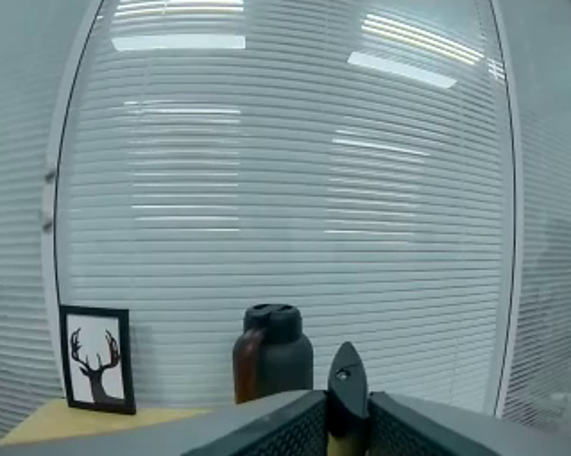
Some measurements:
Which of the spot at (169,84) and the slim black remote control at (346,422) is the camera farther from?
the spot at (169,84)
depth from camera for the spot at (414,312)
~55.0 cm
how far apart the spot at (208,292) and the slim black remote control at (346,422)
~47.9 cm
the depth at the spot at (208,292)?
~52.8 cm
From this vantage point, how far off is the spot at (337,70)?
~57.0 cm
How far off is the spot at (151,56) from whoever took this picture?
~54.7 cm
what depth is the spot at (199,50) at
~55.5 cm
